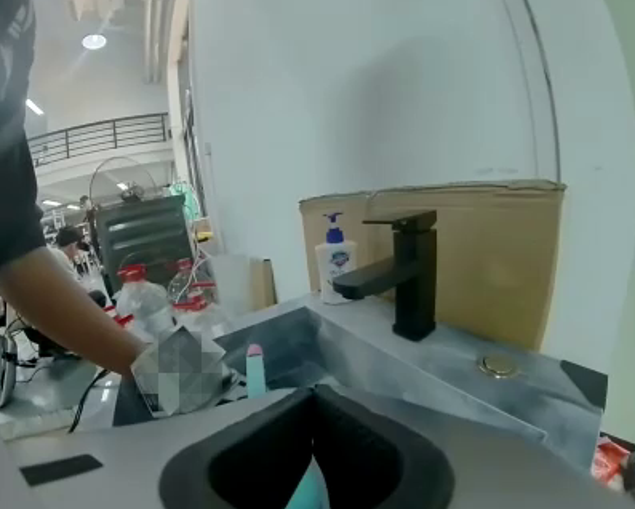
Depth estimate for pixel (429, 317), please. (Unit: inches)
12.1 in
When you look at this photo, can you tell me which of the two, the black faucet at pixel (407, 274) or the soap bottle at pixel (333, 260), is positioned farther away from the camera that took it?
The soap bottle
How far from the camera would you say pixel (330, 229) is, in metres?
0.438 m
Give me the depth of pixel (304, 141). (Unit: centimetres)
63.6 cm
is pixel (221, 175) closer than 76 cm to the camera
No
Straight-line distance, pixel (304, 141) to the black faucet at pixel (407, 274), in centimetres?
51.6 cm
